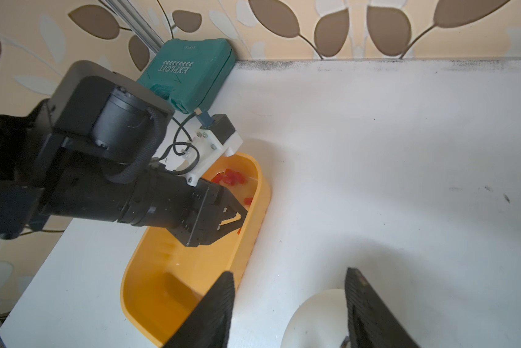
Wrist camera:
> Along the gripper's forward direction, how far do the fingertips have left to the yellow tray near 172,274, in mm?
It's 171 millimetres.
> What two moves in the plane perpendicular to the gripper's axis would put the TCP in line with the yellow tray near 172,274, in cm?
Shift 19.6 centimetres left and 22.0 centimetres down.
